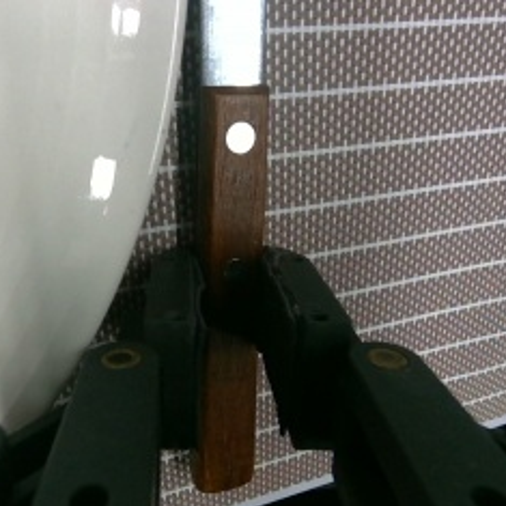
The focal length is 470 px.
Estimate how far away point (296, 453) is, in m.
0.14
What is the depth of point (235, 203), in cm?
8.3
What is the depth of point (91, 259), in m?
0.06
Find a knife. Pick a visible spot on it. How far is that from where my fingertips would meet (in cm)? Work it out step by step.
Where the fingertips would meet: pixel (225, 293), depth ≈ 11.2 cm
Knife: pixel (231, 26), depth ≈ 7.6 cm
Ahead = object depth − fingertip depth = 7.6 − 11.2 = -3.6 cm
Right of the fingertips ≈ -0.2 cm
Down from the fingertips ≈ -4.6 cm
Straight-line distance = √(ahead² + right² + down²) = √((-3.6)² + (-0.2)² + (-4.6)²) = 5.8 cm
